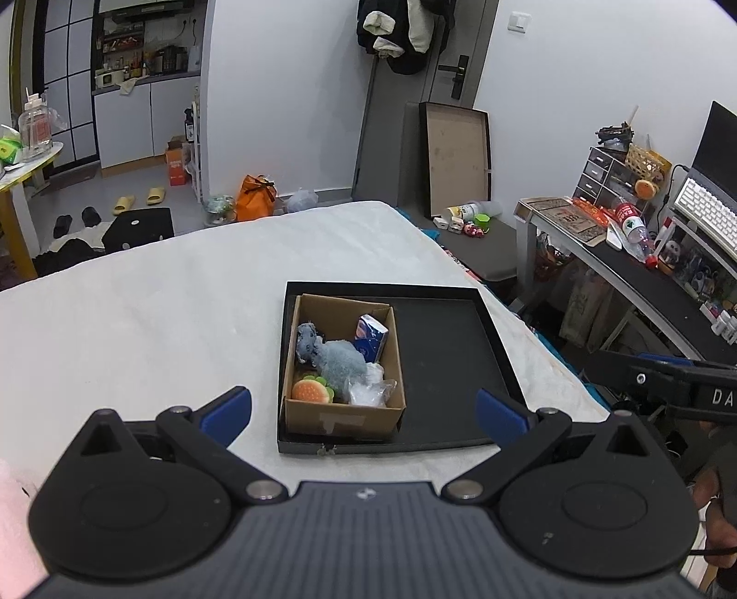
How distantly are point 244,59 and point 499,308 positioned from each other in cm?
146.2

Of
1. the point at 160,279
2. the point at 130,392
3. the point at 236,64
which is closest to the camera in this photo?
the point at 130,392

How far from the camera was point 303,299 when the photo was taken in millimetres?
507

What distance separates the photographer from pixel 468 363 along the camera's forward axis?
22.95 inches

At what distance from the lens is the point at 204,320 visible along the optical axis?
22.48 inches

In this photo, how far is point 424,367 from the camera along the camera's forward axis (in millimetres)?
564

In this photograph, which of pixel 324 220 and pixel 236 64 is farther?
pixel 236 64

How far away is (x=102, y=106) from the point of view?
62.63 inches

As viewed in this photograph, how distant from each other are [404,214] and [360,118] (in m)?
1.062

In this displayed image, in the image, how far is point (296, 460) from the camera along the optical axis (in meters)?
0.417

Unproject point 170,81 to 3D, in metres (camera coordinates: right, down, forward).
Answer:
(-1.376, -1.625, 1.785)

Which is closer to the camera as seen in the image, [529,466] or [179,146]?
[529,466]

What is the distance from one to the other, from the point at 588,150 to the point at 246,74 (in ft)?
4.642

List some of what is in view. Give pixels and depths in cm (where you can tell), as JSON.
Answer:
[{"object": "white bed", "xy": [138, 322], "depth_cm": 53.9}, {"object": "grey plush animal", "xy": [336, 356], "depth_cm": 45.2}, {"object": "desk", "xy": [662, 296]}, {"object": "black tray", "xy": [442, 349], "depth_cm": 59.7}, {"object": "cardboard box", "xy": [342, 419], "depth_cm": 39.5}, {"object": "burger toy", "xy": [312, 391], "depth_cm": 43.7}]

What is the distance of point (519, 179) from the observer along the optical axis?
106.5 cm

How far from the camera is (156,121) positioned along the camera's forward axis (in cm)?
192.6

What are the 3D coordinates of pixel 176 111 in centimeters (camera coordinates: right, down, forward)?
(-136.9, -144.3, 195.6)

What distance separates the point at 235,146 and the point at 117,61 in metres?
1.718
